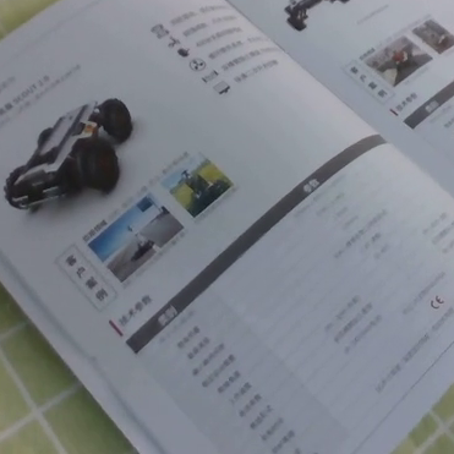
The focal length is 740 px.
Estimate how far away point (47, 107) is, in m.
0.42
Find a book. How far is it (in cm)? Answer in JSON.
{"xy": [271, 179], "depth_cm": 40.5}
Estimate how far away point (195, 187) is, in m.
0.40
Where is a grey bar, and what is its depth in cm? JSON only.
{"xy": [151, 328], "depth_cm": 35.8}
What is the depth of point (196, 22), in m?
0.47
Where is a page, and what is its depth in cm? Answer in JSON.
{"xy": [257, 283], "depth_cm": 37.1}
